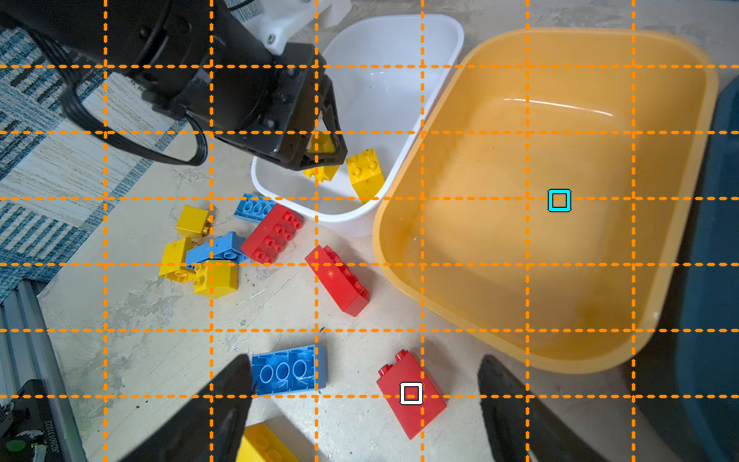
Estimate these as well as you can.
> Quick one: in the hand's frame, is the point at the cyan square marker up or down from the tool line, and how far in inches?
up: 0.3 inches
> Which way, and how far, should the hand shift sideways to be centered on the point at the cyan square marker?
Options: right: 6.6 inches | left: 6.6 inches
right: 6.6 inches
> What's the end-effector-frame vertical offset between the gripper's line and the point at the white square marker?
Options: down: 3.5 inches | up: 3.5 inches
down: 3.5 inches
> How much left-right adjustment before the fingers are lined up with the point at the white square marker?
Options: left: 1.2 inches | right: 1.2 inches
right: 1.2 inches
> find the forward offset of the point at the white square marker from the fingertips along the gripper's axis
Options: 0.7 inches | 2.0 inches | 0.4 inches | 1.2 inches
2.0 inches
